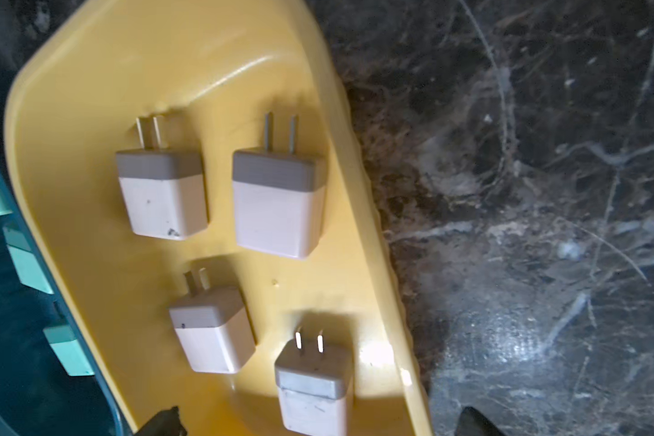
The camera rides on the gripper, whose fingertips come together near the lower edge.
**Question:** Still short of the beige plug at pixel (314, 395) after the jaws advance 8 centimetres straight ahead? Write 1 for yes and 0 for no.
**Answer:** 0

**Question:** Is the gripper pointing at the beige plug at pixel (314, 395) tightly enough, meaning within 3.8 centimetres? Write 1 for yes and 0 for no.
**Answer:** 0

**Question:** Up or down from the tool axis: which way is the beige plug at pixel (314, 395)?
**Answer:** down

